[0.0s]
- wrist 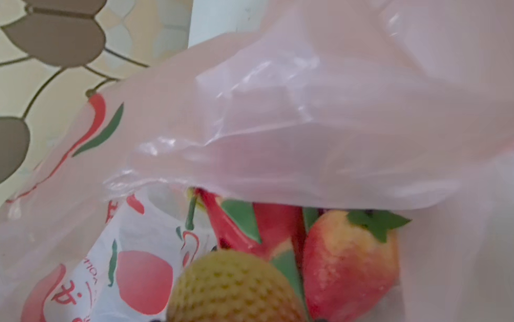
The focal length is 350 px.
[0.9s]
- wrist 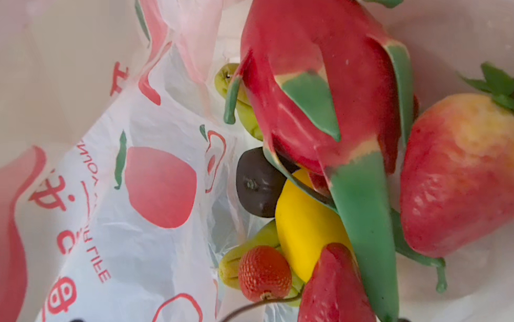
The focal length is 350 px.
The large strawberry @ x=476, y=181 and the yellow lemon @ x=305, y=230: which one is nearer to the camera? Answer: the large strawberry
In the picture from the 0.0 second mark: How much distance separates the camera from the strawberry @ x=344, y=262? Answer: roughly 21.4 centimeters
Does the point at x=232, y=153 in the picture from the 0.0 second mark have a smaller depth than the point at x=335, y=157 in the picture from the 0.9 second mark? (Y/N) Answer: Y
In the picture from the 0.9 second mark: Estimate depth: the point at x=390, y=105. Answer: roughly 18.6 centimeters
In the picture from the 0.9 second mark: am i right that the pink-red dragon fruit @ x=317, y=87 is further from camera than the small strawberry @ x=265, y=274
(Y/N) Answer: N
